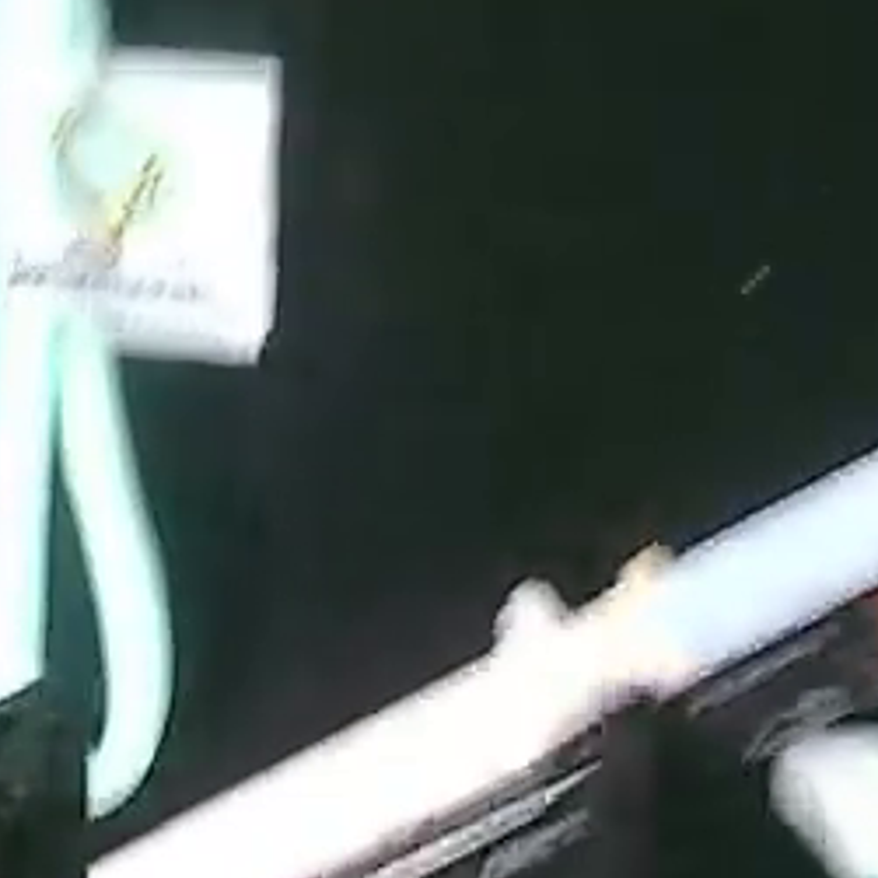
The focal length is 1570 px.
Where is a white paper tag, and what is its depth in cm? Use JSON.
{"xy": [159, 239], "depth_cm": 17.3}
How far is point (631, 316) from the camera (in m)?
0.174
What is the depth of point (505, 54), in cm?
17.2
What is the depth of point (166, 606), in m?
0.178
